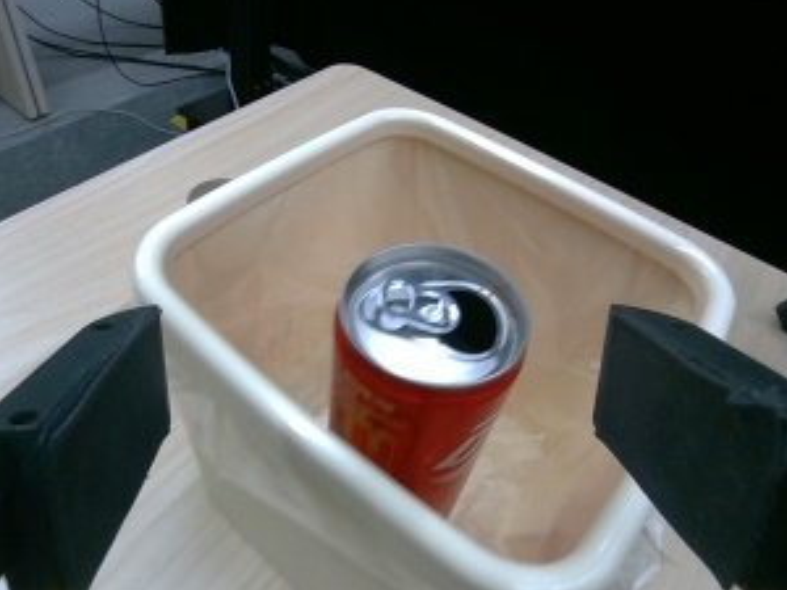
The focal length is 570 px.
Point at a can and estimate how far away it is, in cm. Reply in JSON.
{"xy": [431, 318], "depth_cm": 16.3}
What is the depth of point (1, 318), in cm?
33.4
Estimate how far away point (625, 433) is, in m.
0.092
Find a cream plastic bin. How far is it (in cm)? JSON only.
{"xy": [400, 179], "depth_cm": 26.2}
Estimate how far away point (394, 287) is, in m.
0.168
